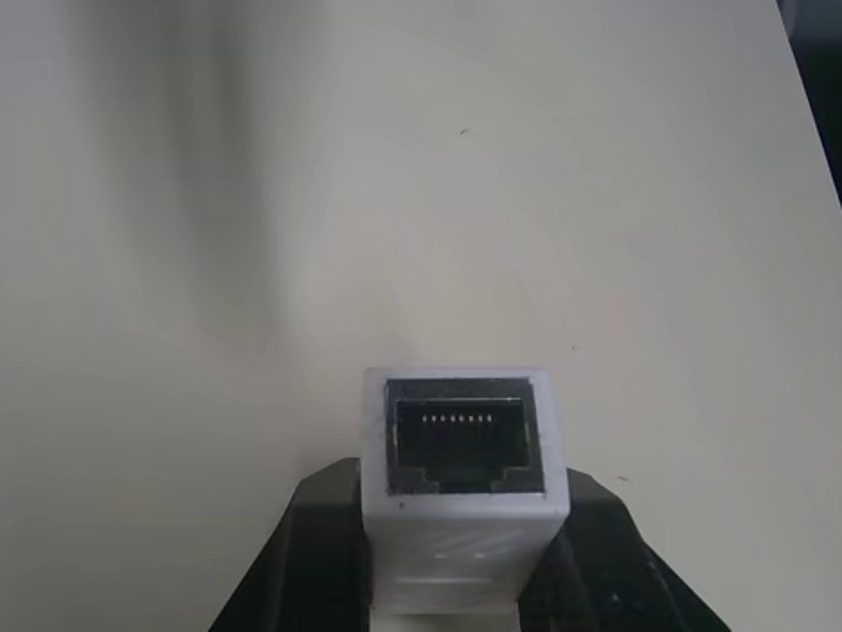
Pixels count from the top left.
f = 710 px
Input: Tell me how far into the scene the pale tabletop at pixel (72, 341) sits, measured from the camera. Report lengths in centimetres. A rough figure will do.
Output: roughly 11 cm
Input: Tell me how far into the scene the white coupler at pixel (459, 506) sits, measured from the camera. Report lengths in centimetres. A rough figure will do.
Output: roughly 7 cm
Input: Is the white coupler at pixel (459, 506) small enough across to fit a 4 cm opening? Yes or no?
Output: yes
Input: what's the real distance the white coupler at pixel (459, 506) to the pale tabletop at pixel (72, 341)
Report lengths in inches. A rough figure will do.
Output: roughly 3 in
